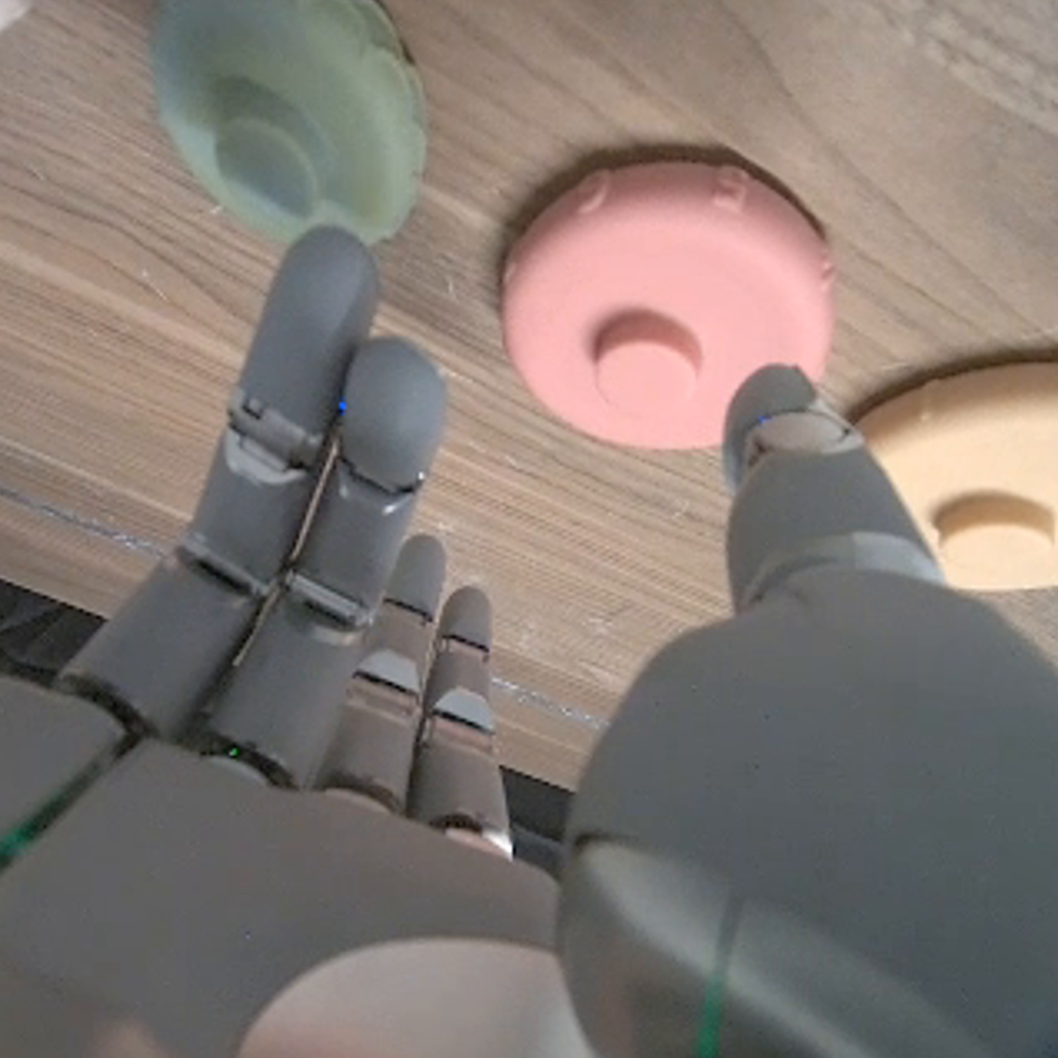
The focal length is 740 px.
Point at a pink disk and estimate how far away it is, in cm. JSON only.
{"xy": [667, 277], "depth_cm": 17.2}
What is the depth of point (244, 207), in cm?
18.5
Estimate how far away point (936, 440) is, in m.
0.195
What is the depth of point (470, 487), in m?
0.317
